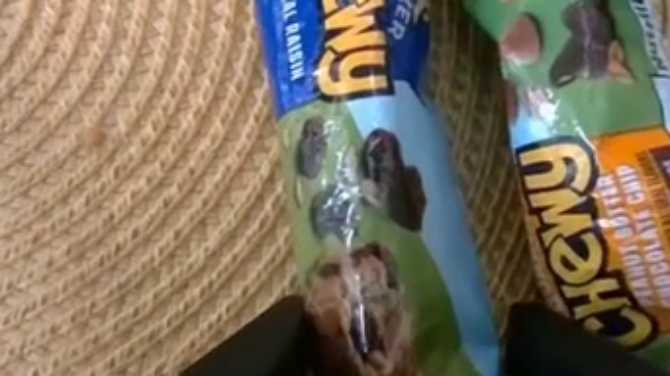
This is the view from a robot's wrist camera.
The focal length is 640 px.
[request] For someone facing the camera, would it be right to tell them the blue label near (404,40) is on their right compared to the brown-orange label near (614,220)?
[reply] yes
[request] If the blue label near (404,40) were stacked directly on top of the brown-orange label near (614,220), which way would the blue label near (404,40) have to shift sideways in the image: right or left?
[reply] right
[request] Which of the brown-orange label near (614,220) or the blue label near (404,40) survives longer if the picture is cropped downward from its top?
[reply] the brown-orange label
